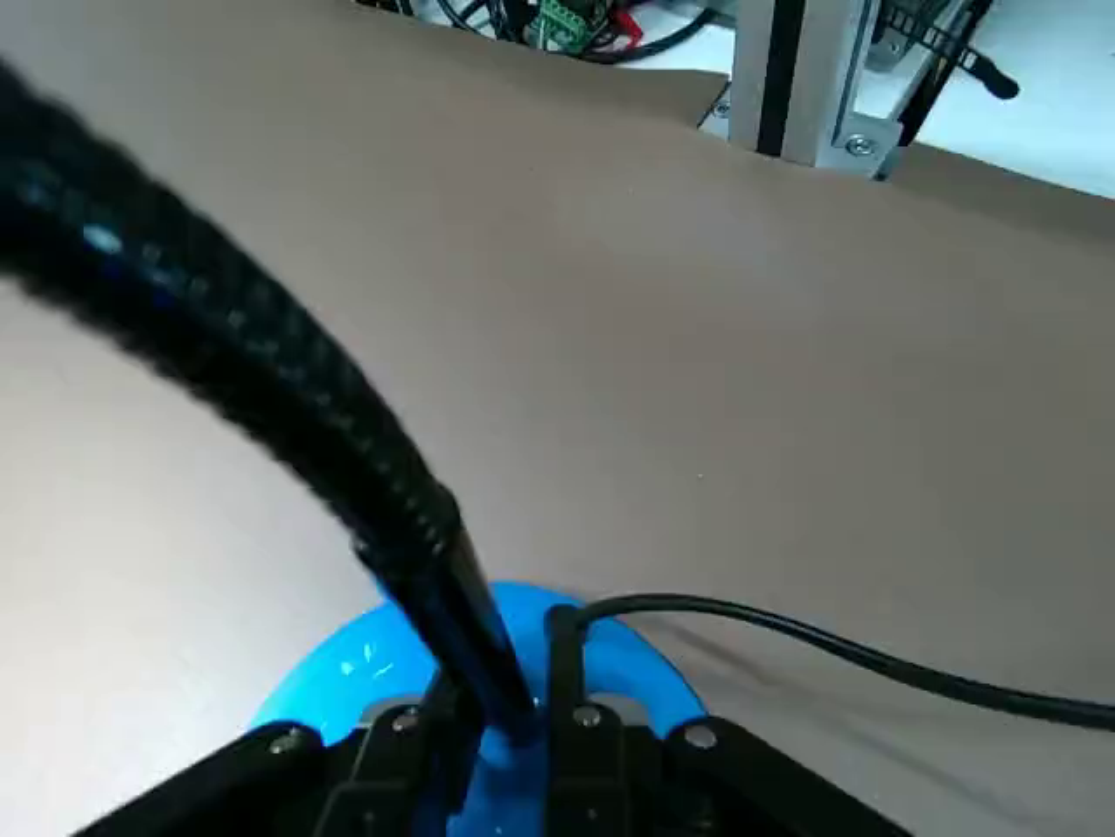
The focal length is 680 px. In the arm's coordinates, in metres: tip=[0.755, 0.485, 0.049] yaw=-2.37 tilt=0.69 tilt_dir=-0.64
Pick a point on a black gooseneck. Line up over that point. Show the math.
Black gooseneck: at (260, 375)
Where the gripper would land: (522, 657)
Offset right in the picture ≈ 0.002 m
Offset up in the picture ≈ -0.006 m, after correcting for the viewing angle (in raw pixels, the point is above the landing spot)
Picture right, in the arm's axes = (cos(yaw), sin(yaw)) = (cos(-2.37), sin(-2.37)) = (-0.717, -0.697)
Picture up, in the arm's axes = (-sin(yaw), cos(yaw)) = (0.697, -0.717)
Move = offset right * picture right + offset up * picture up = 0.002 * (-0.717, -0.697) + (-0.006) * (0.697, -0.717) = (-0.006, 0.003) m
Target = tip + move = (0.755, 0.485) + (-0.006, 0.003) = (0.749, 0.488) m
Distance to move = sqrt((-0.006)^2 + 0.003^2) = 0.007 m
Already lined up (within 0.02 m)? 0.007 < 0.02, so yes
